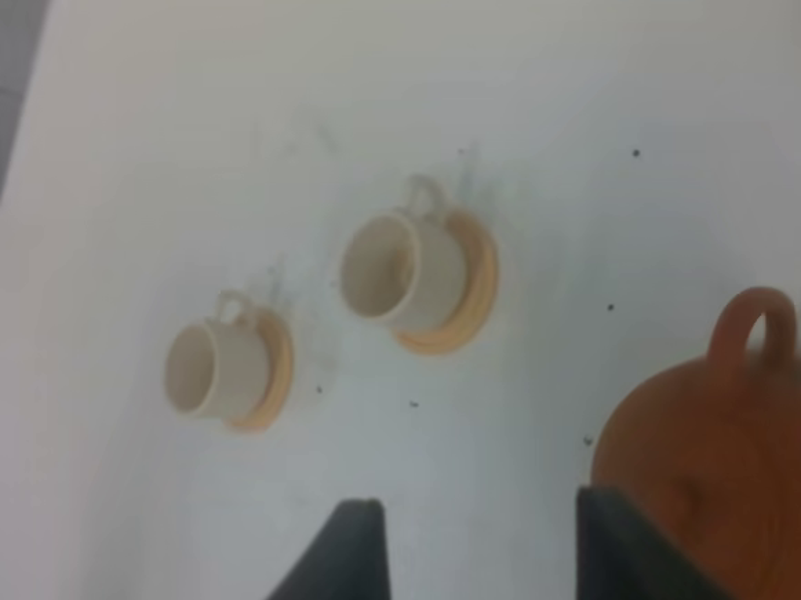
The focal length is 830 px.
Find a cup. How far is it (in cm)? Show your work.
Pixel: (218, 360)
Opposite edges: (168, 355), (268, 355)
Span in pixels = 268 − 168 = 100 px
True span ≈ 5.8 cm
Depth = focal length × true span / span in pixels = 830 × 5.8 / 100 = 48.1 cm
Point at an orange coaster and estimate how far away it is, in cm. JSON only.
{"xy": [479, 247], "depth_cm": 39.7}
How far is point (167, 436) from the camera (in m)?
0.548
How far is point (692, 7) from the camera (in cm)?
35.0
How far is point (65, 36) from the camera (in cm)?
74.6
